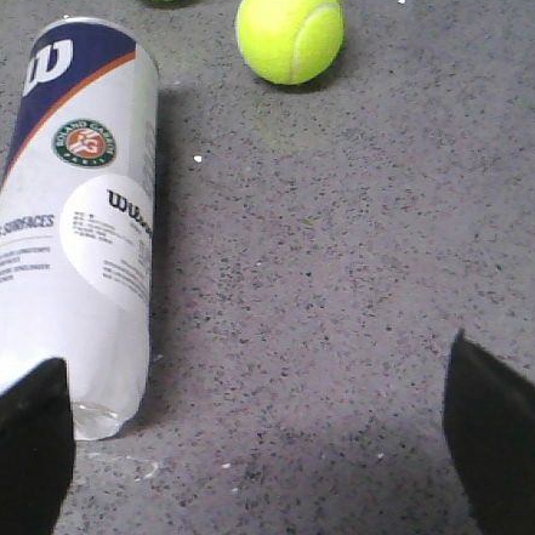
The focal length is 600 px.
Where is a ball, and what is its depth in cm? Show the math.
Pixel: (290, 26)
Edges: (235, 27), (343, 27)
Size in the image = 343 - 235 = 108 px
Actual size ≈ 6.5 cm
Depth = focal length · actual size / size in the image = 600 · 6.5 / 108 = 36.1 cm
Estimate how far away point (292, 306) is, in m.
0.298
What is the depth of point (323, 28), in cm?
35.4
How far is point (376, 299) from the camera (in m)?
0.298
